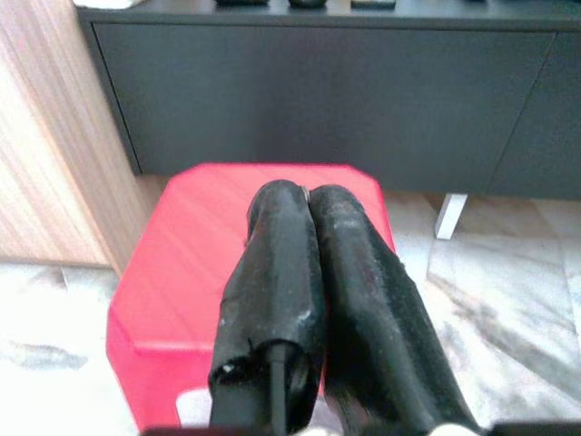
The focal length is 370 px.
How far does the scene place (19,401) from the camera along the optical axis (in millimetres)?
670

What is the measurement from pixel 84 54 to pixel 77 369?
0.592m

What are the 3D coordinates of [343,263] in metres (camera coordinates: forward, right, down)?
(0.062, 0.009, 0.009)

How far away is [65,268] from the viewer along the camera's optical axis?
898mm

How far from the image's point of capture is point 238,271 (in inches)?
2.50

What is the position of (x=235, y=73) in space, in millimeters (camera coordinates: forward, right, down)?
(647, -92, -241)

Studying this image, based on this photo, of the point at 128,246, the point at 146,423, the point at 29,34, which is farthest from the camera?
the point at 128,246

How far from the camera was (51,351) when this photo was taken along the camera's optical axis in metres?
0.739

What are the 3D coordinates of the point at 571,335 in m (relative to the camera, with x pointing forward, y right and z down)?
(0.754, 0.594, 0.264)

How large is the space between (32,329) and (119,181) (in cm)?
36.9

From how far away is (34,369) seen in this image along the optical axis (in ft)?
2.339

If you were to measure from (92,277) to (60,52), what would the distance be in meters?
0.517

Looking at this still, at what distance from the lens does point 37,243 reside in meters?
0.771

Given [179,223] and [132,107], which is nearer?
[179,223]

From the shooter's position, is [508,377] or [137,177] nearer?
[508,377]

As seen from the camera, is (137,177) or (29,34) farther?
(137,177)

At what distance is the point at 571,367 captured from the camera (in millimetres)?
704

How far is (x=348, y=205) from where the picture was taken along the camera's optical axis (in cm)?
7.9

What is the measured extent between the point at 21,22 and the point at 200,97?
274 millimetres

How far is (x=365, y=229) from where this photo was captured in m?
0.070

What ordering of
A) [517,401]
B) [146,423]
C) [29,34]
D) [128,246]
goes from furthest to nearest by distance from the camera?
1. [128,246]
2. [517,401]
3. [29,34]
4. [146,423]

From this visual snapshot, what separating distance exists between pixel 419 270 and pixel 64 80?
0.829 metres

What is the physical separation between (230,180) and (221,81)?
293 mm
